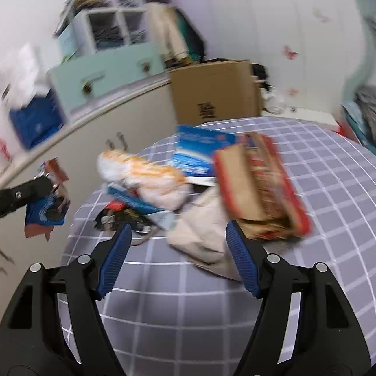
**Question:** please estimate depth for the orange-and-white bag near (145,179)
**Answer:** 8.3 inches

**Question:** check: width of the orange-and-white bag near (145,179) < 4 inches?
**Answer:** yes

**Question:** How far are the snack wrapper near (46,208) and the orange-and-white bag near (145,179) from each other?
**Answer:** 4.7 inches

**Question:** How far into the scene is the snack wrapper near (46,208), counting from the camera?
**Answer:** 5.4 inches

